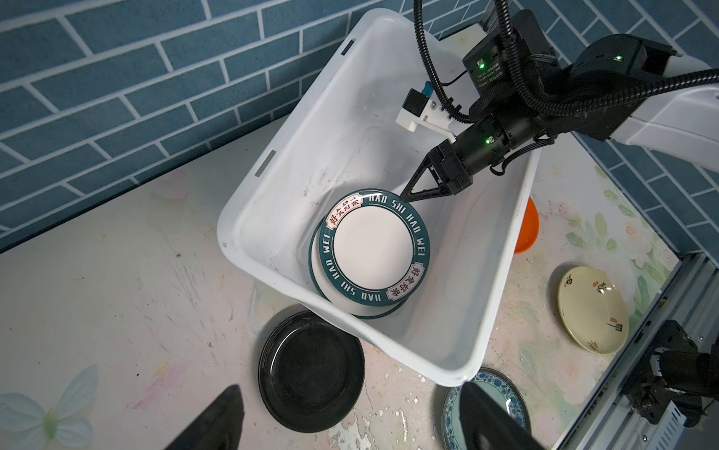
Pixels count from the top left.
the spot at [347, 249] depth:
16.3in.
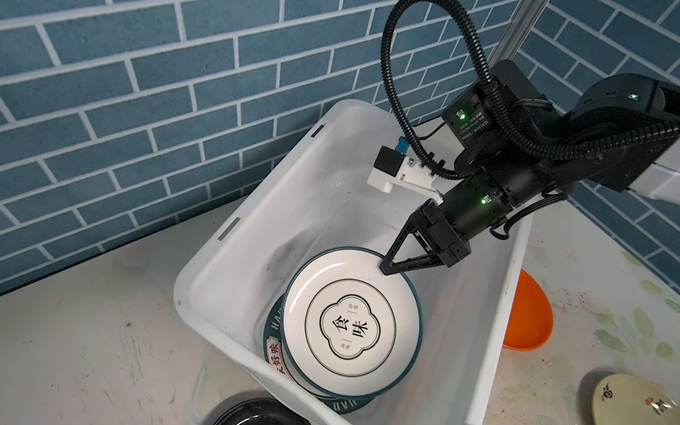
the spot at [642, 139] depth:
10.9in.
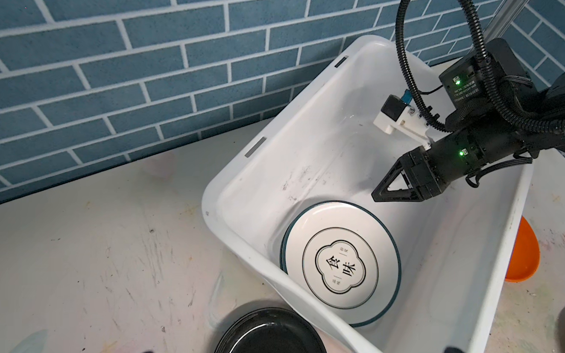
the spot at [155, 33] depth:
14.6in.
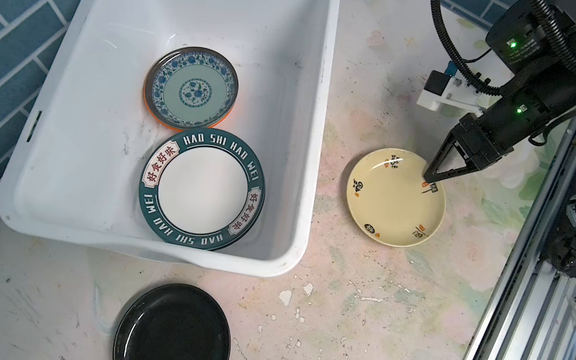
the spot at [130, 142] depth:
18.1in.
